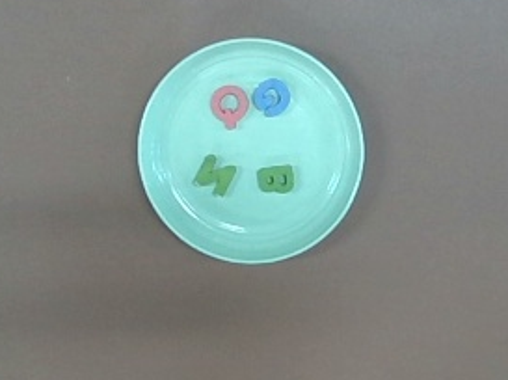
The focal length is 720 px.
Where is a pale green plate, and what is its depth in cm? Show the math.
Pixel: (181, 148)
Endpoints: (138, 151), (363, 151)
Size in the image = 363 - 138 = 225 px
True size ≈ 19.9 cm
Depth = focal length * true size / size in the image = 720 * 19.9 / 225 = 63.7 cm
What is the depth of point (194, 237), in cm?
65.4
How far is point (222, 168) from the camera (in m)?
0.66
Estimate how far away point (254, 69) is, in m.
0.64
